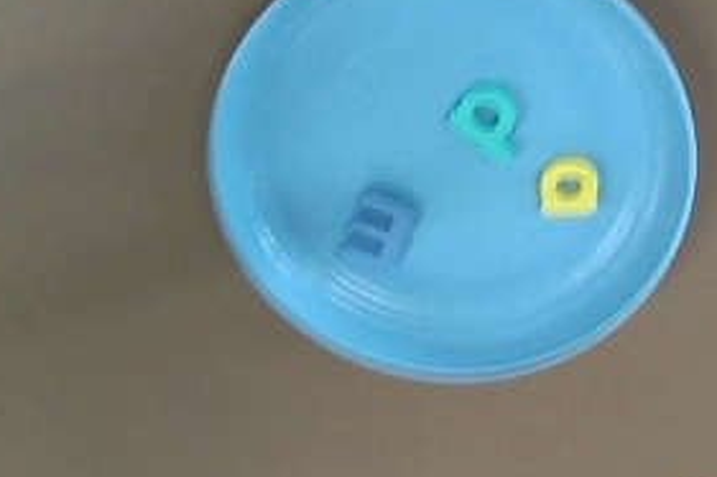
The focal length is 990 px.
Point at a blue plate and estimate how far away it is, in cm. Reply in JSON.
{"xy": [458, 149], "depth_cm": 41.9}
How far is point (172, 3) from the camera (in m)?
0.404
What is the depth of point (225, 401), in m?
0.479
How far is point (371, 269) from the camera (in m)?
0.437
